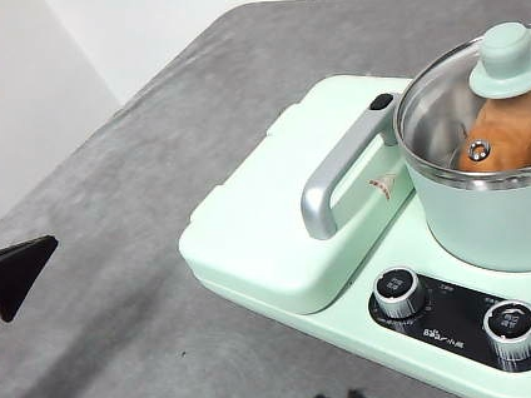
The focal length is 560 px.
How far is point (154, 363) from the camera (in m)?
0.54
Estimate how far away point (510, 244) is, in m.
0.37
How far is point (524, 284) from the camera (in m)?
0.38
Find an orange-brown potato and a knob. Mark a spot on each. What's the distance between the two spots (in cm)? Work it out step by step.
Orange-brown potato: pixel (519, 128), depth: about 36.1 cm
Knob: pixel (398, 292), depth: about 39.2 cm
Gap across the image: about 12.8 cm
Depth gap = 39.2 - 36.1 = 3.1 cm
Total distance = sqrt(gap across the image^2 + depth gap^2) = sqrt(12.8^2 + 3.1^2) = 13.2 cm
